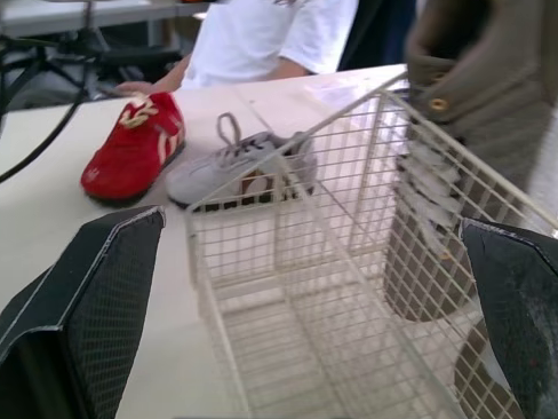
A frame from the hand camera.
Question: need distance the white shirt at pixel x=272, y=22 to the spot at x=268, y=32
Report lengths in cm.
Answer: Around 2.2 cm.

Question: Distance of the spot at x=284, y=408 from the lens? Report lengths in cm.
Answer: Around 28.6 cm.

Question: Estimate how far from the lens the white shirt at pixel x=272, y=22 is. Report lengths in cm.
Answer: Around 92.7 cm.

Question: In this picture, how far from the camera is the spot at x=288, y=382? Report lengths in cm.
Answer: Around 30.0 cm.

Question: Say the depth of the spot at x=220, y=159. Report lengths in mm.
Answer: Around 453 mm.

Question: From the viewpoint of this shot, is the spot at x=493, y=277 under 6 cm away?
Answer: Nope.

